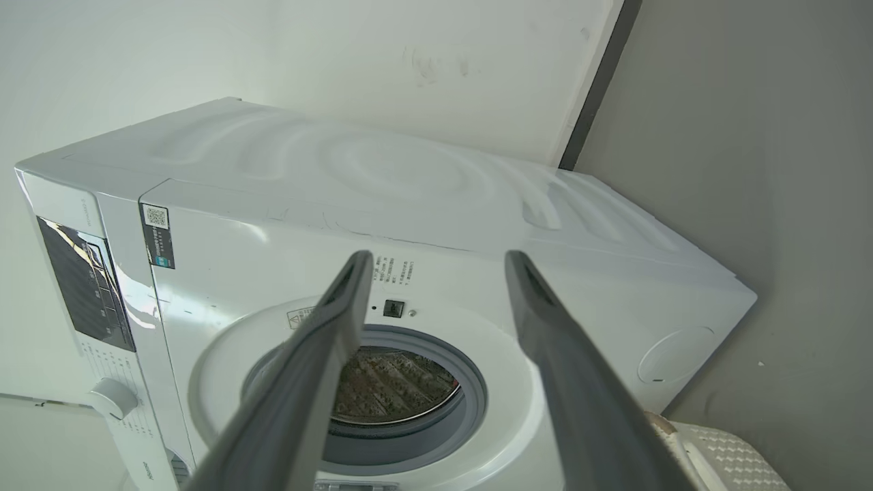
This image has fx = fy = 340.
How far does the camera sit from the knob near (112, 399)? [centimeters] 40.7 centimeters or so.
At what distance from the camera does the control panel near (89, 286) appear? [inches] Looks like 13.5 inches.
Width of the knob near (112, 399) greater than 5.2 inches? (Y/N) N
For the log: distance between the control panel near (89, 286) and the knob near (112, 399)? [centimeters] roughly 17.1 centimeters
